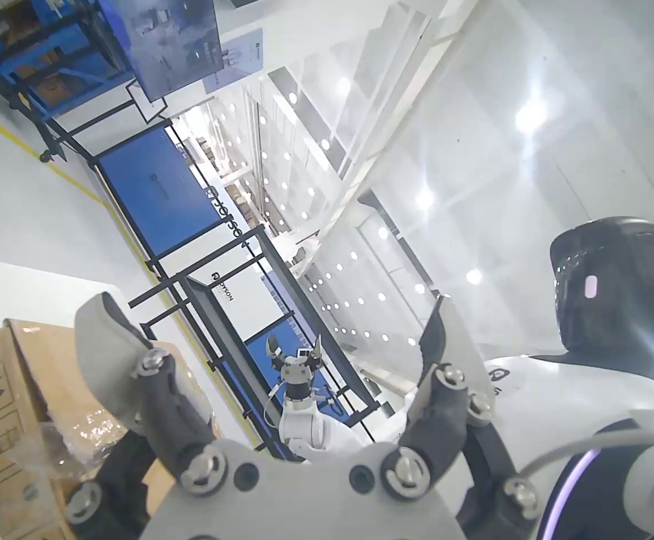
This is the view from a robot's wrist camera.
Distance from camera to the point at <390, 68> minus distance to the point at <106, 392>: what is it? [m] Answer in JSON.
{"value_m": 4.27}

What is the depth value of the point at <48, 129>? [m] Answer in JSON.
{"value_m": 2.11}

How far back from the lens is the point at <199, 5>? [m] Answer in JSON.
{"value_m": 1.84}

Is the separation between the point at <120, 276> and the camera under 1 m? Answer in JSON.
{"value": false}

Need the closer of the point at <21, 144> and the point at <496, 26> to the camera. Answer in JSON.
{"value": "point at <21, 144>"}

